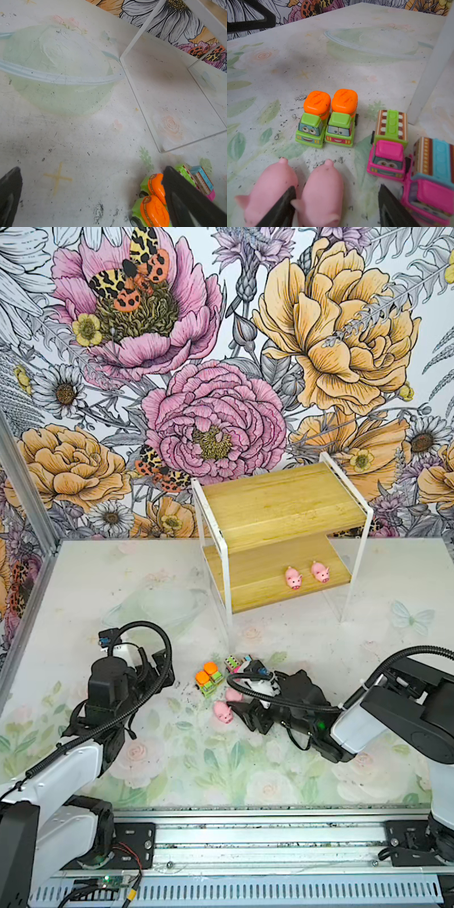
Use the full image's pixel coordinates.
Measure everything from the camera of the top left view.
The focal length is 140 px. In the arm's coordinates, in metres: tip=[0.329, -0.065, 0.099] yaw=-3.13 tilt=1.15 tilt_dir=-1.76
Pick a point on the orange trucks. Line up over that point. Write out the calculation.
Orange trucks: pixel (155, 201)
Where the gripper would land: (59, 191)
Error right in the picture: about 0.099 m
Error up in the picture: about -0.010 m
Picture right, in the arm's axes = (cos(yaw), sin(yaw)) = (cos(-3.13), sin(-3.13)) = (-1.000, -0.012)
Picture up, in the arm's axes = (-sin(yaw), cos(yaw)) = (0.012, -1.000)
Move = error right * picture right + error up * picture up = 0.099 * (-1.000, -0.012) + (-0.010) * (0.012, -1.000) = (-0.099, 0.009) m
Target = tip + move = (0.329, -0.065) + (-0.099, 0.009) = (0.230, -0.056) m
Length of the move = sqrt((-0.099)^2 + 0.009^2) = 0.099 m
Lined up before the move (within 0.02 m)? 0.099 >= 0.02, so no
